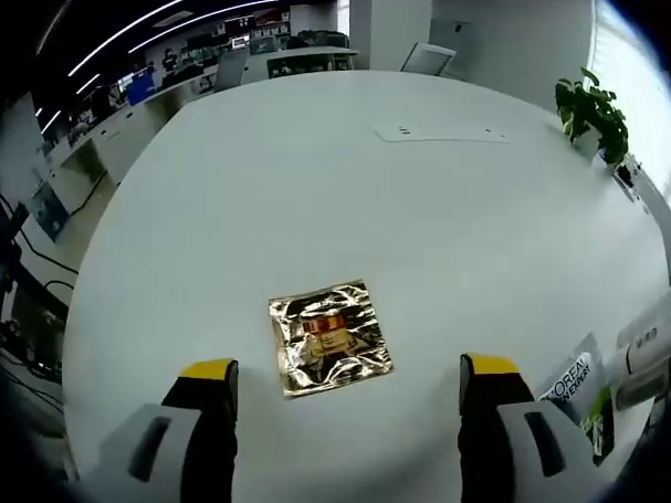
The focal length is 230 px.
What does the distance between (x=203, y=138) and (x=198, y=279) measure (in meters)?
0.305

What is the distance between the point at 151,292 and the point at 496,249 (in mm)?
303

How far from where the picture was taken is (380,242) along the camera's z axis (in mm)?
178

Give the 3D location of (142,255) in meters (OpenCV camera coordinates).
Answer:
(-0.198, 0.004, 0.178)

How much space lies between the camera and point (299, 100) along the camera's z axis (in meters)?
0.416

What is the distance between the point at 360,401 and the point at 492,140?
43.2 centimetres

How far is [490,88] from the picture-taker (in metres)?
1.783

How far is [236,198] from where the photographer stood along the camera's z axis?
21.7 centimetres

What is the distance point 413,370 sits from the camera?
120 mm

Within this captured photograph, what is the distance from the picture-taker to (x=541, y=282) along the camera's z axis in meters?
0.147

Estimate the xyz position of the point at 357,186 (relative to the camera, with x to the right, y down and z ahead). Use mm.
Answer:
(21, -63, 221)

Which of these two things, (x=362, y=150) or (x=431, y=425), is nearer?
(x=431, y=425)

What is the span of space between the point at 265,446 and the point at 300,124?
0.384m

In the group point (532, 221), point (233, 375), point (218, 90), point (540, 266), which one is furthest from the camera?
point (218, 90)

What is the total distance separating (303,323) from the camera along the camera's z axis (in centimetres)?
14.1

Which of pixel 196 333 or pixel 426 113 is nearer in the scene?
pixel 196 333

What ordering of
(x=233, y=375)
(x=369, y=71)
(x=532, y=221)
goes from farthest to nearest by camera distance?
1. (x=369, y=71)
2. (x=532, y=221)
3. (x=233, y=375)

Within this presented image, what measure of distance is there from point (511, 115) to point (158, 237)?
86.9 centimetres

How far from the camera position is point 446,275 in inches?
6.21

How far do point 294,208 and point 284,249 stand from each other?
0.150 ft

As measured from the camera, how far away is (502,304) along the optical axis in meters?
0.140

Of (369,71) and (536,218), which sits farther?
(369,71)

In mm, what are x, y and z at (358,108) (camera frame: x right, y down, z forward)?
(40, -257, 364)
